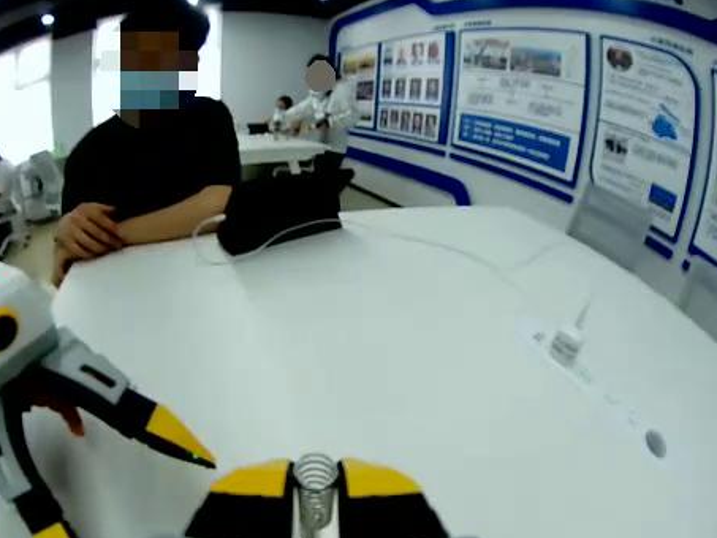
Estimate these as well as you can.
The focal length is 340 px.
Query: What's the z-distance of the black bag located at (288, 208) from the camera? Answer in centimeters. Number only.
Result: 53.4
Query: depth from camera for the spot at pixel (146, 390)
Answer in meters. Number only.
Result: 0.237
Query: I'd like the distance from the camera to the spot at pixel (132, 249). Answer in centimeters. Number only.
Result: 49.3
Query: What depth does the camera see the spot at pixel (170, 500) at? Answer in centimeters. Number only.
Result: 15.4
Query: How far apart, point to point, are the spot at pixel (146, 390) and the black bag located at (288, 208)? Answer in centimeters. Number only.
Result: 37.0
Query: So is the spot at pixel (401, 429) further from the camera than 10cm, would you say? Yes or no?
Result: yes
